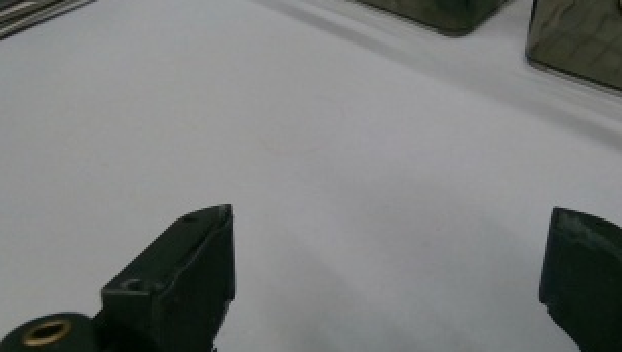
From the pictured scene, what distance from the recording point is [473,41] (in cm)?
21.5

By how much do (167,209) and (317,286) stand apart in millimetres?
74

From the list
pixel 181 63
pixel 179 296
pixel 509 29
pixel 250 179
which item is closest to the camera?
pixel 179 296

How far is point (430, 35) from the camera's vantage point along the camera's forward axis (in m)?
0.226

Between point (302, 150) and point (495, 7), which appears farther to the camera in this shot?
point (495, 7)

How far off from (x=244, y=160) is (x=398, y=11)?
123 millimetres

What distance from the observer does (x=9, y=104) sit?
0.266m

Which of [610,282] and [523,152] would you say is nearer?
[610,282]

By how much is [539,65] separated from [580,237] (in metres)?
0.140

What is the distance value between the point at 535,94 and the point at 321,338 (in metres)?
0.134

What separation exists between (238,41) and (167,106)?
2.36 inches

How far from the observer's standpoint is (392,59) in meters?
0.218

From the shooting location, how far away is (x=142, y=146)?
213 millimetres

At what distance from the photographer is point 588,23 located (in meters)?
0.170

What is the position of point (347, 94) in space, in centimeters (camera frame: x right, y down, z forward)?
(1.7, -3.8, 20.8)

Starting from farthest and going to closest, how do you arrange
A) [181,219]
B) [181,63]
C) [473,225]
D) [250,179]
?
[181,63], [250,179], [473,225], [181,219]

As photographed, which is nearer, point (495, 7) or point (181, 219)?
point (181, 219)

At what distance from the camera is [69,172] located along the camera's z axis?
8.31 inches

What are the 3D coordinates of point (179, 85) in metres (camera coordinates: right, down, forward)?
(-0.069, -0.047, 0.242)

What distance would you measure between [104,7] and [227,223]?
0.998 feet

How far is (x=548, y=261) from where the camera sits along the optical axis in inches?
3.49

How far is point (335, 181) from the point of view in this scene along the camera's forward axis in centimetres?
17.2

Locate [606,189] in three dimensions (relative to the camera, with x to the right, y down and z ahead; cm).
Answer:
(10.1, 0.4, 14.2)
